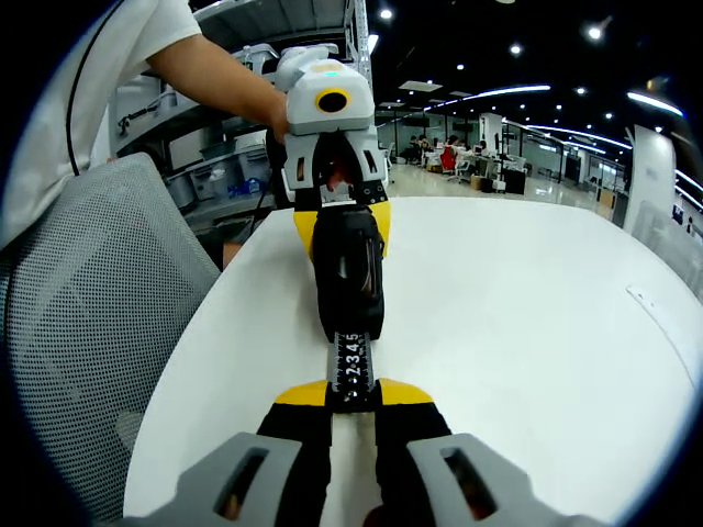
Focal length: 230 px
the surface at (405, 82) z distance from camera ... 158 in
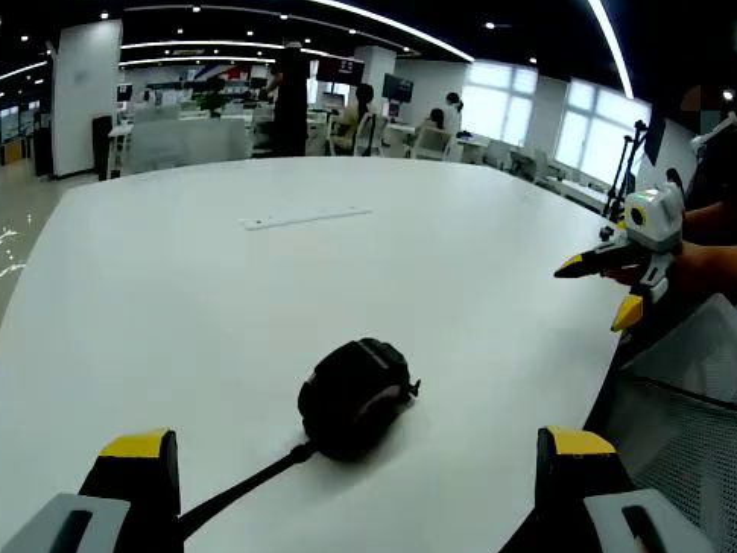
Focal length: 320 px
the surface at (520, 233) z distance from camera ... 31 in
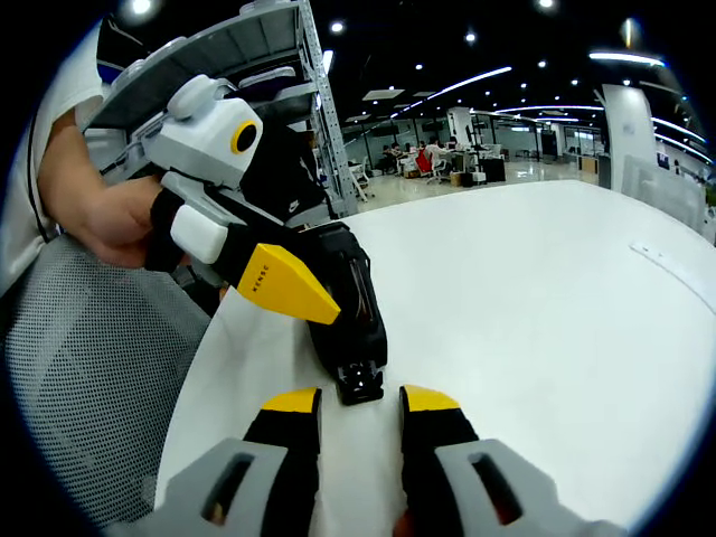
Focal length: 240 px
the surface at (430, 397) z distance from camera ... 3 in
